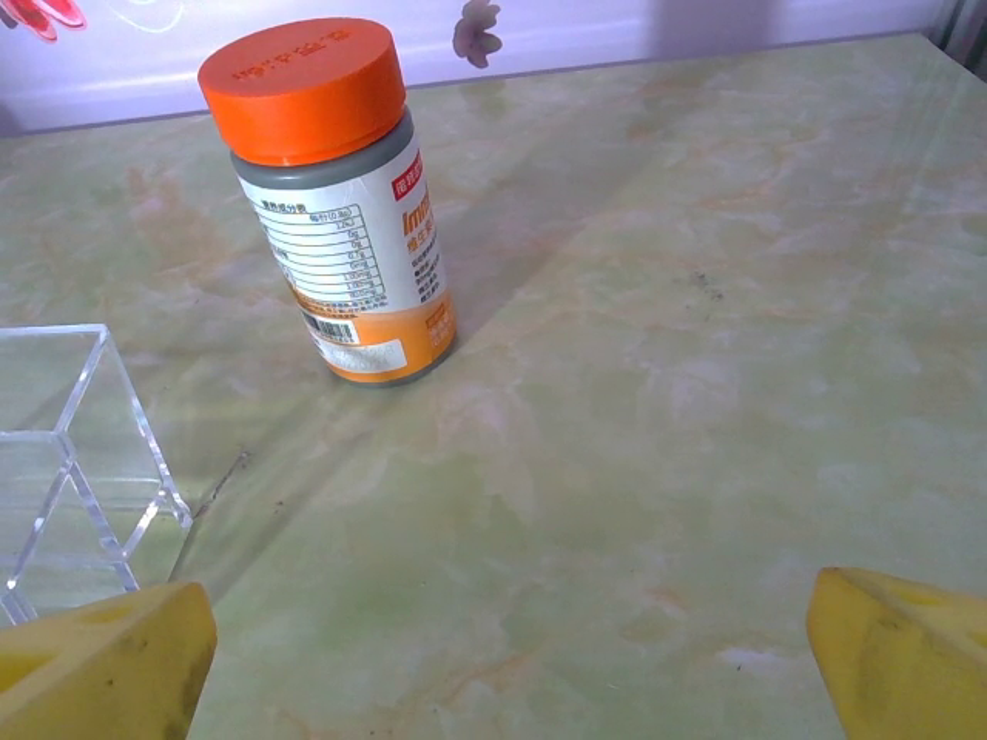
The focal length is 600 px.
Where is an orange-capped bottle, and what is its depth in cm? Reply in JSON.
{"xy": [306, 93], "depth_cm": 14.0}
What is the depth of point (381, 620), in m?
0.16
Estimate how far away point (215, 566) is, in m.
0.18
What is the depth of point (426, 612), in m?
0.16
